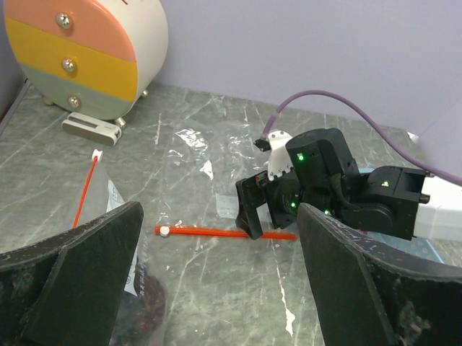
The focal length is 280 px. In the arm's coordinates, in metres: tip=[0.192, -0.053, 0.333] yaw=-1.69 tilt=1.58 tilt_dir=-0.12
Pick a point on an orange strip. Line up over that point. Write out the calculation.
Orange strip: at (180, 231)
Spot straight below the gripper: (167, 325)
Offset right in the image: about 0.007 m
Offset up in the image: about 0.163 m
Image right, in the arm's axes = (cos(yaw), sin(yaw)) = (cos(-1.69), sin(-1.69)) = (-0.119, -0.993)
Image up, in the arm's axes = (-sin(yaw), cos(yaw)) = (0.993, -0.119)
Move = offset right * image right + offset up * image up = 0.007 * (-0.119, -0.993) + 0.163 * (0.993, -0.119) = (0.161, -0.026) m
New position = tip + move = (0.192, -0.053) + (0.161, -0.026) = (0.353, -0.079) m
Distance to move = sqrt(0.161^2 + (-0.026)^2) = 0.163 m
Lined up before the move (within 0.02 m)? 0.163 >= 0.02, so no
